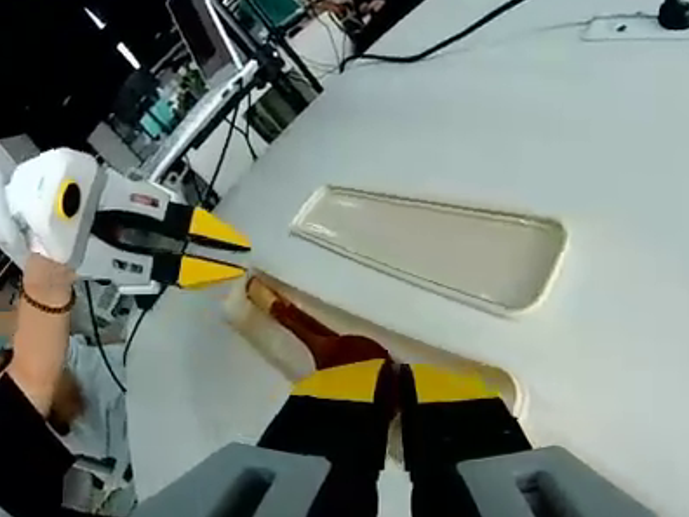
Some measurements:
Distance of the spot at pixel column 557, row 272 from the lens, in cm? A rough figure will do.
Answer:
About 14cm from the camera.
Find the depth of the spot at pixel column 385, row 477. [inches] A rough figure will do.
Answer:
Approximately 6in.
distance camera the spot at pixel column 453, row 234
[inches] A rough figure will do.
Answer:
That's 8in.
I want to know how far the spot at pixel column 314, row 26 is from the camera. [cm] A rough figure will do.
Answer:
157cm, roughly.
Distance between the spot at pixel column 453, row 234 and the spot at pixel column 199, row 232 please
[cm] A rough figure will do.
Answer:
Straight line: 18cm.
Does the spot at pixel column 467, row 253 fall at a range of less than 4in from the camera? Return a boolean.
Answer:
false
